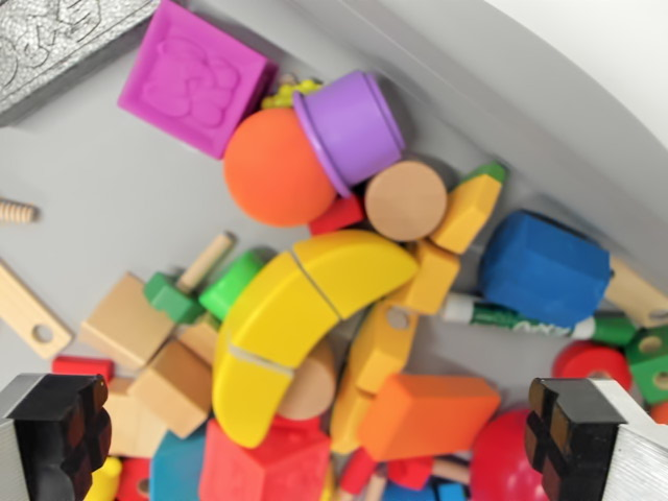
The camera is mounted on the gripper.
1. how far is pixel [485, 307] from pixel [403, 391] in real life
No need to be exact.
About 0.08 m.
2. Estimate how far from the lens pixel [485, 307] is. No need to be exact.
About 0.33 m.
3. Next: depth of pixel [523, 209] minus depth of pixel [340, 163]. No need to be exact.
About 0.07 m.
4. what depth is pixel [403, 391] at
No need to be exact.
About 0.29 m.
